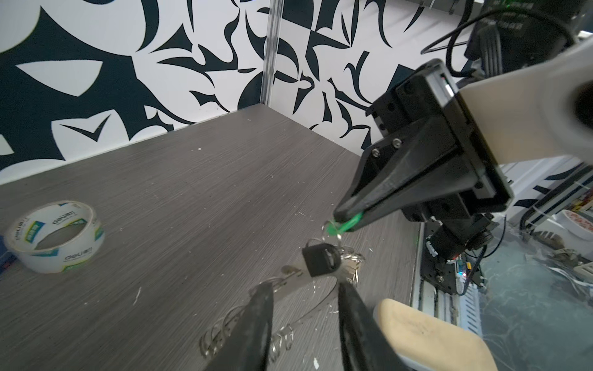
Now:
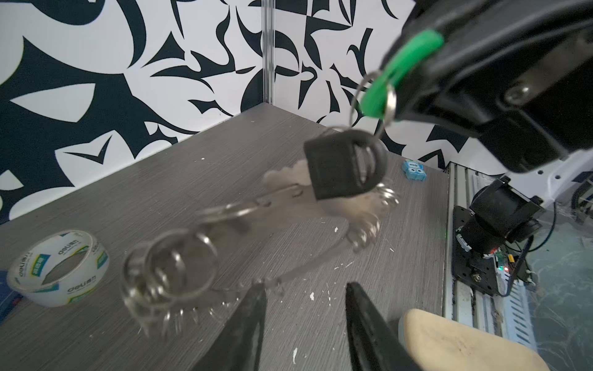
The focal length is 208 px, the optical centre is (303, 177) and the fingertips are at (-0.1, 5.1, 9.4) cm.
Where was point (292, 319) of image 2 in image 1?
[280, 302]
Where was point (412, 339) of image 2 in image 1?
[385, 322]
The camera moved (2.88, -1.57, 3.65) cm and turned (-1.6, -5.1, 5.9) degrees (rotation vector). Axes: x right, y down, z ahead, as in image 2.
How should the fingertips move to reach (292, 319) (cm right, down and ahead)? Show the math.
Match in image 1: (280, 302)
Lens distortion: small
Without the rotation = (280, 302) rotated by (1.6, 5.1, -5.9) degrees = (311, 295)
Parallax in y = 295 - 319 = -24 px
Pixels from centre = 295 - 177 = 118 px
Depth = (focal length * move down - pixels from centre * move ahead) / parallax = (208 * (-1.57) - 118 * 3.65) / (-24) = (-326.56 - 430.7) / (-24) = -757.26 / (-24) = 31.6 cm
Right of the camera ~ -1.8 cm
Down from the camera ~ 20.2 cm
From the fingertips = (right, down, depth) - fingertips = (-1.8, 20.2, 31.6) - (-0.1, 5.1, 9.4) = (-1.7, 15.1, 22.2) cm
If I closed now, would that point be between the fingertips? no
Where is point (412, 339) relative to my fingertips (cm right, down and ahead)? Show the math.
Match in image 1: (385, 322)
Lens distortion: small
Without the rotation = (385, 322) rotated by (1.6, 5.1, -5.9) degrees = (420, 309)
Parallax in y = 309 - 339 = -30 px
Pixels from centre = 309 - 177 = 132 px
Depth = (focal length * move down - pixels from centre * move ahead) / parallax = (208 * (-1.57) - 132 * 3.65) / (-30) = (-326.56 - 481.8) / (-30) = -808.36 / (-30) = 26.9 cm
Right of the camera ~ 14.0 cm
Down from the camera ~ 19.7 cm
From the fingertips = (right, down, depth) - fingertips = (14.0, 19.7, 26.9) - (-0.1, 5.1, 9.4) = (14.1, 14.6, 17.5) cm
If I closed now, would that point be between the fingertips? no
